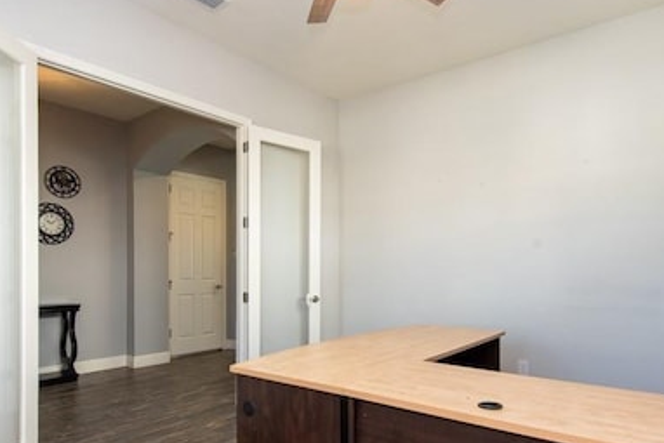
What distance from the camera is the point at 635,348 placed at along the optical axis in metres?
2.80

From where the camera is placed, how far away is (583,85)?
322 centimetres

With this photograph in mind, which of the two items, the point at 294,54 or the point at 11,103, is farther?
the point at 294,54

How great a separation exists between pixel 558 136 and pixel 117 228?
4.62 m

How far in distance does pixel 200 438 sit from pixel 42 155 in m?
3.45

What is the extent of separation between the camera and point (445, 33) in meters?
3.37

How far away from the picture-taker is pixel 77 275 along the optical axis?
4848mm

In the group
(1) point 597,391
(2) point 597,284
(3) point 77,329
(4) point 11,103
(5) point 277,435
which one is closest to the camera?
(1) point 597,391

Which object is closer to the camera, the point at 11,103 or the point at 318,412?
the point at 318,412

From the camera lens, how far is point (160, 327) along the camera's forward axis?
5.29m

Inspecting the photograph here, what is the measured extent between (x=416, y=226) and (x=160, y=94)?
2268 mm

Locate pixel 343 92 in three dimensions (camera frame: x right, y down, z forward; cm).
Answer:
(13, -122, 452)

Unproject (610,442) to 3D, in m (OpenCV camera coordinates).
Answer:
(0.65, 0.52, 0.94)

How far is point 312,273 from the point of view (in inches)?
155

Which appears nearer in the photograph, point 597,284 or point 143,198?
point 597,284

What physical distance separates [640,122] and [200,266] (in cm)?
508

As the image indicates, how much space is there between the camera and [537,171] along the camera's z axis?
3356 mm

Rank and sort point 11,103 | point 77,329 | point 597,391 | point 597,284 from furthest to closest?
point 77,329
point 597,284
point 11,103
point 597,391

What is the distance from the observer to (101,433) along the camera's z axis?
2.97 m

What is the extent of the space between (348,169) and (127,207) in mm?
2644

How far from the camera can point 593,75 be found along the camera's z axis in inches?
125

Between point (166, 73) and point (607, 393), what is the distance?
3.16 metres

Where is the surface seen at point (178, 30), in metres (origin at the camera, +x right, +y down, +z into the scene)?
(-1.05, -1.30, 3.34)
